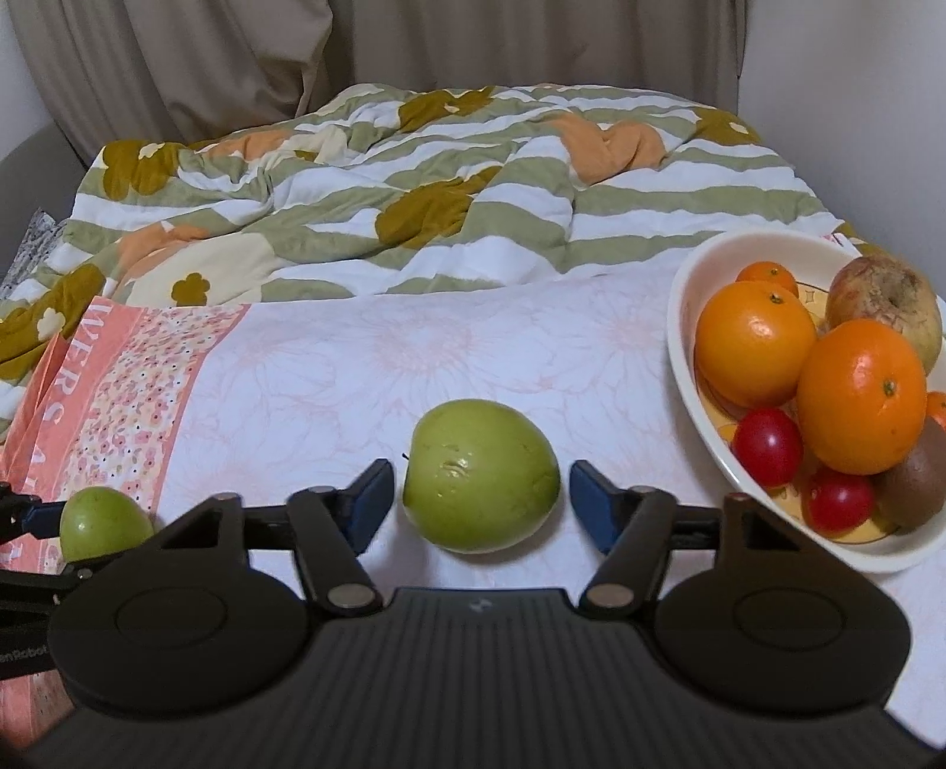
(1) The green apple seen at (484, 481) is how far from the plate seen at (822, 260) (cm)?
Solution: 24.8 centimeters.
(2) Exceeds 2 centimeters in width: the green apple seen at (484, 481)? True or false?
Solution: True.
(3) Please identify which of the green apple seen at (484, 481) and the plate seen at (822, 260) is nearest the camera.
Solution: The green apple.
